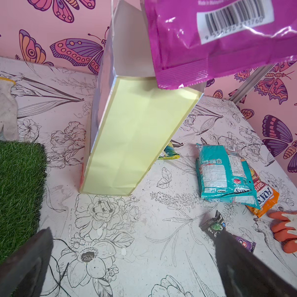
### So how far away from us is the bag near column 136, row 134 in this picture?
Approximately 21cm.

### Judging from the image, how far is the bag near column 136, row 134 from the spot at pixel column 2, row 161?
Approximately 28cm.

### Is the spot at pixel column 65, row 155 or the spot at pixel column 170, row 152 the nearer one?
The spot at pixel column 65, row 155.

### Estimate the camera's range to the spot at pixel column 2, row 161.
Approximately 29cm.

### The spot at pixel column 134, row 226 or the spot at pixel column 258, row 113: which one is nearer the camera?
The spot at pixel column 134, row 226.

